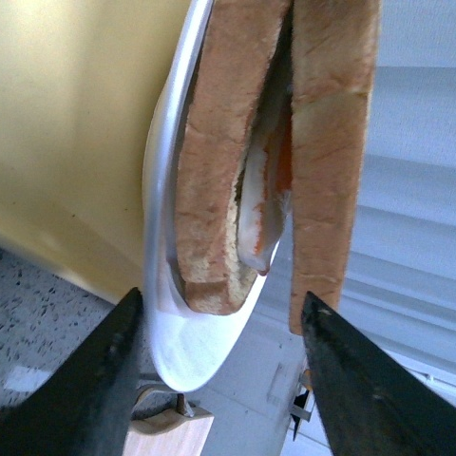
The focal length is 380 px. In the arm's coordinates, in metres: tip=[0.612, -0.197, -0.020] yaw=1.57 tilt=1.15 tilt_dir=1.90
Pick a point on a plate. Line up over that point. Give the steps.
Plate: pixel (191, 342)
Where the gripper would land: (85, 275)
Offset right in the image ≈ 0.042 m
Offset up in the image ≈ -0.038 m
Image right, in the arm's axes = (cos(yaw), sin(yaw)) = (cos(1.57), sin(1.57)) = (0.001, 1.000)
Image up, in the arm's axes = (-sin(yaw), cos(yaw)) = (-1.000, 0.001)
Move = offset right · image right + offset up · image up = 0.042 · (0.001, 1.000) + (-0.038) · (-1.000, 0.001) = (0.038, 0.042) m
New position = tip + move = (0.612, -0.197) + (0.038, 0.042) = (0.650, -0.155) m
Length of the move = √(0.038² + 0.042²) = 0.057 m
Lined up already (within 0.02 m)? 0.057 ≥ 0.02, so no
